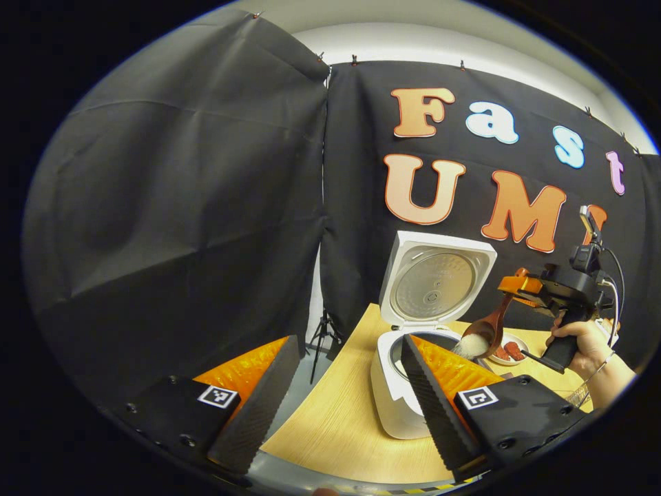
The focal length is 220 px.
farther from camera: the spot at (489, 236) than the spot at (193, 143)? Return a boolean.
True

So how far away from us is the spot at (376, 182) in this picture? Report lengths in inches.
36.0 inches.

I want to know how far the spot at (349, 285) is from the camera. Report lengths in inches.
43.7 inches.

